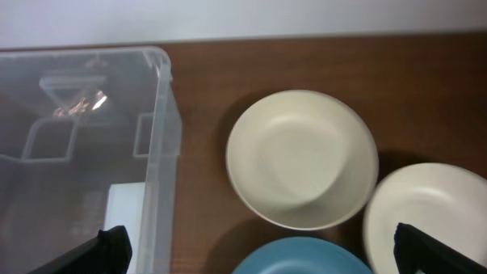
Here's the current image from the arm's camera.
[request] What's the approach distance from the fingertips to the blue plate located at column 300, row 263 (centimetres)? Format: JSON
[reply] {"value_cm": 17.2}
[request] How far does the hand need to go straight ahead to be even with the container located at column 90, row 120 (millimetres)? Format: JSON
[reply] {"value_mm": 335}
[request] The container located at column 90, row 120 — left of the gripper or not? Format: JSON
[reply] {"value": true}
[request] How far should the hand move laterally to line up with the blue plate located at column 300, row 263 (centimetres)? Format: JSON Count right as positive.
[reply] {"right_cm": 5.7}
